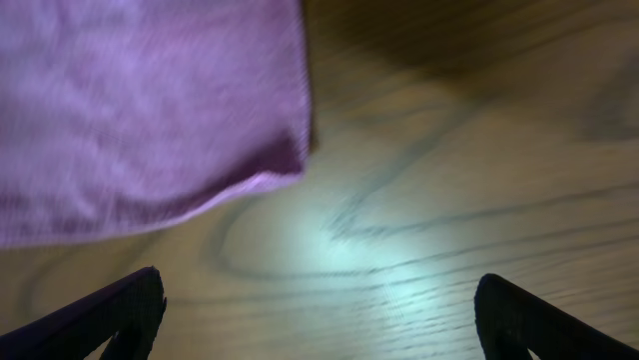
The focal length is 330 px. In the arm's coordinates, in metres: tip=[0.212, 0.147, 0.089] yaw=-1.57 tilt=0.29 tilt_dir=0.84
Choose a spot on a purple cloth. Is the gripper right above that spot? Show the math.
Purple cloth: pixel (156, 118)
Spot straight below the gripper: (355, 199)
Offset right in the picture ≈ -0.130 m
Offset up in the picture ≈ 0.045 m
Picture right, in the arm's axes = (cos(yaw), sin(yaw)) = (cos(-1.57), sin(-1.57)) = (0.001, -1.000)
Picture up, in the arm's axes = (-sin(yaw), cos(yaw)) = (1.000, 0.001)
Move = offset right × picture right + offset up × picture up = -0.130 × (0.001, -1.000) + 0.045 × (1.000, 0.001) = (0.045, 0.130) m
New position = tip + move = (0.212, 0.147) + (0.045, 0.130) = (0.257, 0.277) m
Length of the move = √(0.045² + 0.130²) = 0.138 m
Lined up (within 0.02 m)? 0.138 ≥ 0.02, so no
